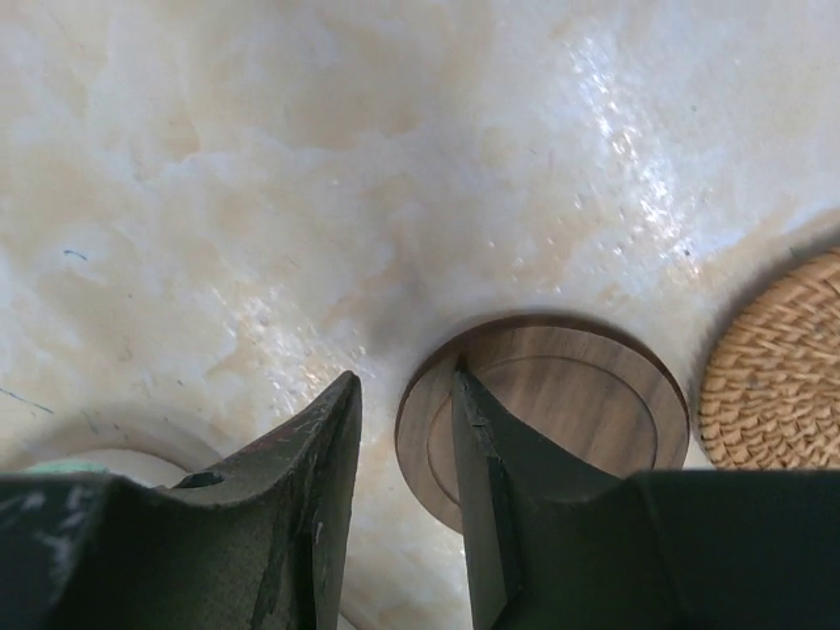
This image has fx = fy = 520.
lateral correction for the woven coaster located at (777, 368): right
